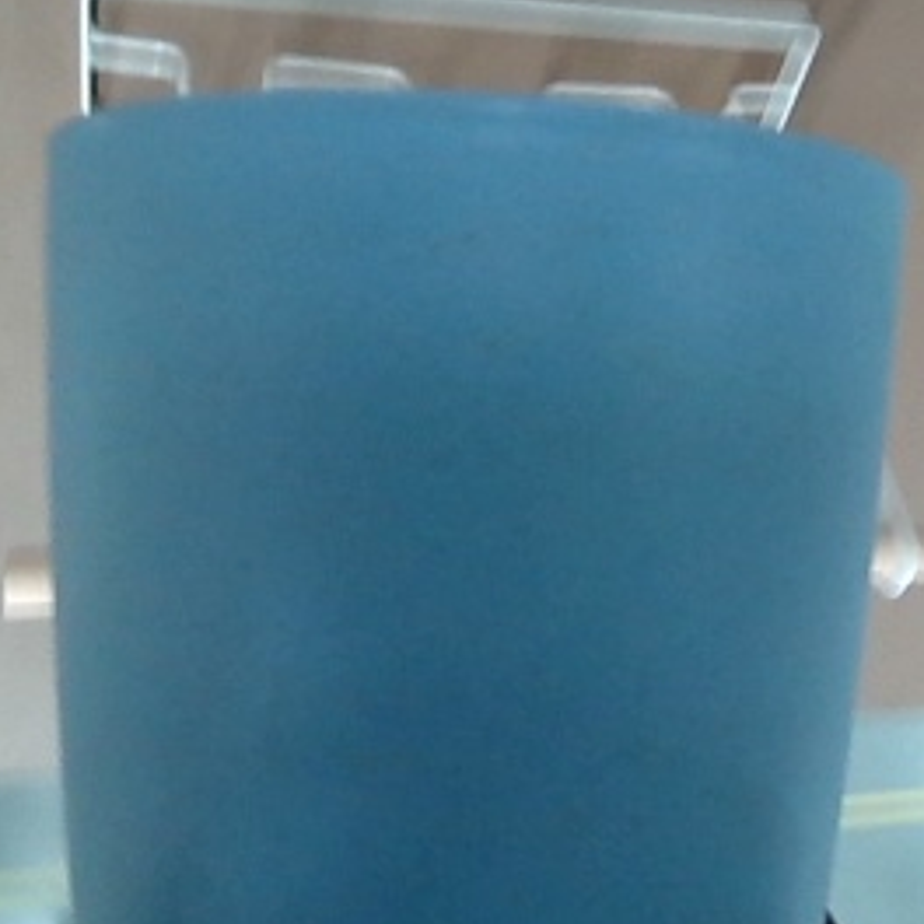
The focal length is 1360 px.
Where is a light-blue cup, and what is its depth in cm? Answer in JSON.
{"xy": [474, 652], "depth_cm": 9.1}
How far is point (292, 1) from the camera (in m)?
0.393
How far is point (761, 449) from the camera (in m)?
0.096
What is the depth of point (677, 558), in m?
0.094
